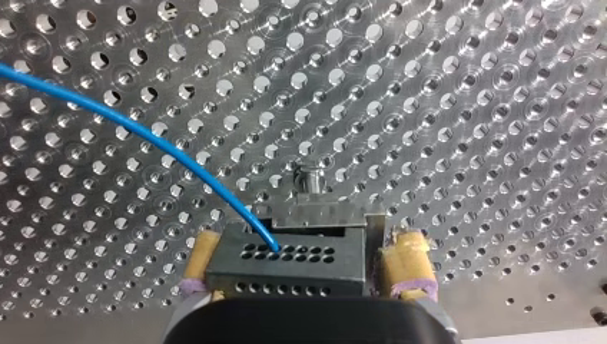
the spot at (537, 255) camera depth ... 0.295 m
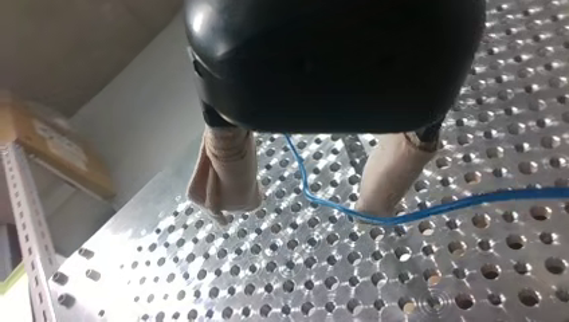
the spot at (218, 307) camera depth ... 0.267 m
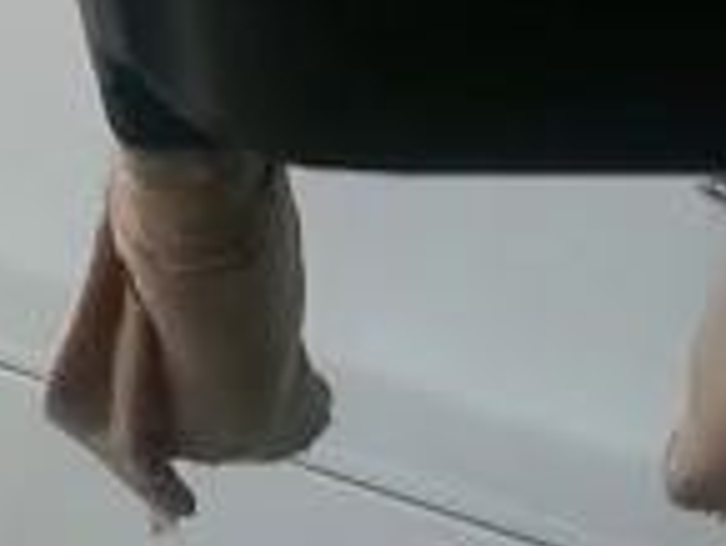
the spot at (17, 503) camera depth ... 1.327 m
